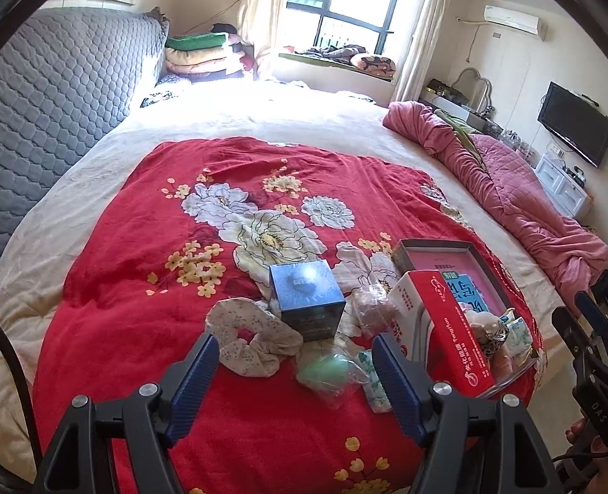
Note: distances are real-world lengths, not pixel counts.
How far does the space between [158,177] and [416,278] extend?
1.684 ft

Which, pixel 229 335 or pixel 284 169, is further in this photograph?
pixel 284 169

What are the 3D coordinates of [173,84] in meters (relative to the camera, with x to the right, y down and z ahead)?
(-0.708, -0.925, 1.100)

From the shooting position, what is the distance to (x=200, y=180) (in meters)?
0.499

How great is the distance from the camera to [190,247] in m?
0.363

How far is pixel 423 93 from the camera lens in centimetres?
260.3

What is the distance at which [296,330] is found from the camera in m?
0.283

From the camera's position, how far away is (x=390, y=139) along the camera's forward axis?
1.025 m

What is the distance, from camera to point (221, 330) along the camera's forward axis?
10.44 inches

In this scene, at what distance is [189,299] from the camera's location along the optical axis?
305mm

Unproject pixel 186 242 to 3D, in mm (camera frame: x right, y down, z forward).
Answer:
(-183, -10, 373)

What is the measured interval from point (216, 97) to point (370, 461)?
4.472 ft

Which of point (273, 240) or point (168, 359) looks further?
point (273, 240)

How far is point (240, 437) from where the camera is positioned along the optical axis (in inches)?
7.90

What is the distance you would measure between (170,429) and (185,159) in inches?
23.47

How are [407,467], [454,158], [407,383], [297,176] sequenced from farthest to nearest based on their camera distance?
[454,158], [297,176], [407,467], [407,383]

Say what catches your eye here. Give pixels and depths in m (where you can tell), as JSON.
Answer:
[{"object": "small tissue packet", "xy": [374, 385]}, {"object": "dark blue cube box", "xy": [306, 296], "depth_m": 0.276}, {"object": "floral scrunchie", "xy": [254, 341], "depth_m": 0.270}, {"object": "red flowered cloth", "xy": [140, 269], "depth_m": 0.319}]

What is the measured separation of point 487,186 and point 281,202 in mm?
797
